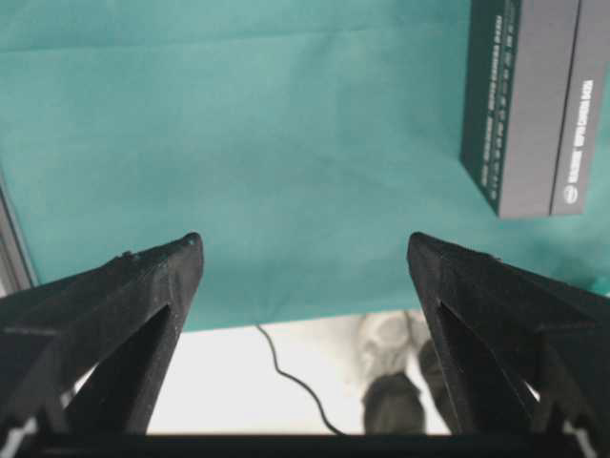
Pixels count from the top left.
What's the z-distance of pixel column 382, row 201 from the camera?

About 45.3cm

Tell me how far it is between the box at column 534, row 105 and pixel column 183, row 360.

About 34.3cm

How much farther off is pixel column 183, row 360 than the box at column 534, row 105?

About 18.8cm

